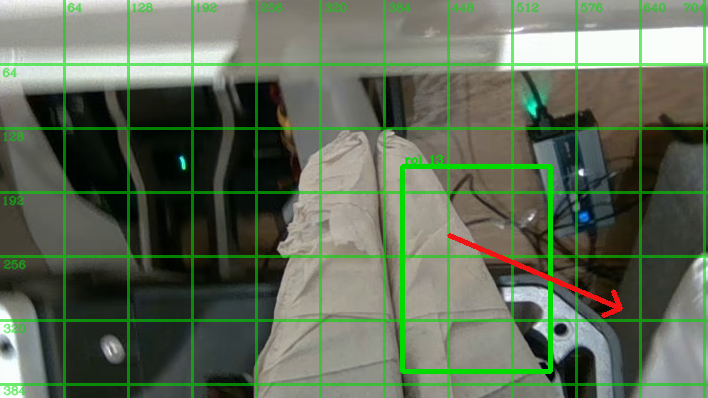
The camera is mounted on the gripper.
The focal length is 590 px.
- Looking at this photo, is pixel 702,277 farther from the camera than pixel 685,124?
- No
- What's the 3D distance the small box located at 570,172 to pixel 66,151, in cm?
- 79.0 cm
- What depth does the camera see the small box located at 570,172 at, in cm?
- 100.9 cm
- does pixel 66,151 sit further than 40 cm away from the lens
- Yes
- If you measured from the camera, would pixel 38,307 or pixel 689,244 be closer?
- Pixel 38,307
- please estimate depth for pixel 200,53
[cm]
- 26.7 cm
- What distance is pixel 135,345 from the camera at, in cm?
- 30.9 cm
